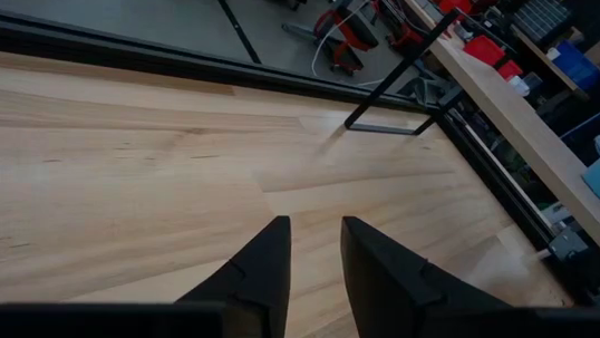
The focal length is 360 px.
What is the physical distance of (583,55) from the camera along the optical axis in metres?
3.305

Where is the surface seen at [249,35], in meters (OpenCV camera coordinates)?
(-0.333, -0.869, 2.339)

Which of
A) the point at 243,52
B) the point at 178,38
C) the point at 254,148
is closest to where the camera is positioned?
the point at 254,148

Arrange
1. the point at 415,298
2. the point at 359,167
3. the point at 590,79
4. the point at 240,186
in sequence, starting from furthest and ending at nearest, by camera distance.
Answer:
the point at 590,79 → the point at 359,167 → the point at 240,186 → the point at 415,298

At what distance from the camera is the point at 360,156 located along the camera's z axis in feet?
1.477

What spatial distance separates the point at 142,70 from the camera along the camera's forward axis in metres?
0.313

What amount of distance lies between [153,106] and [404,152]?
0.371 metres

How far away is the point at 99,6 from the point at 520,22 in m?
3.652

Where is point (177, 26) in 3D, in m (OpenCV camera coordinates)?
(-0.658, -0.767, 1.911)

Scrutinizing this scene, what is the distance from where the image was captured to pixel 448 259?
0.428 m

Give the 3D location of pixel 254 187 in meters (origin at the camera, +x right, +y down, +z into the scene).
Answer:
(-0.039, 0.016, 0.304)

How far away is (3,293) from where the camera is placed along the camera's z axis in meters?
0.161

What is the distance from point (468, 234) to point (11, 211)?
0.502 metres

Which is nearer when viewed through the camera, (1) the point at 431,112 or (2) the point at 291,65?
(1) the point at 431,112

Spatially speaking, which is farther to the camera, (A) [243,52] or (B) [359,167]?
(A) [243,52]

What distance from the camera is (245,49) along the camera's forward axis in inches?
86.48

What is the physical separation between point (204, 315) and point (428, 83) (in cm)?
74.9

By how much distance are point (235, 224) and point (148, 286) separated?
8.1cm

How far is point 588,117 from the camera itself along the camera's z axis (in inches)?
134.48

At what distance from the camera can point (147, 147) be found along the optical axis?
263 mm

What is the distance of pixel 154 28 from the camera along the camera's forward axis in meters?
1.773

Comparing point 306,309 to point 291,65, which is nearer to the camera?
point 306,309

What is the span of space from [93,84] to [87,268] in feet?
0.492
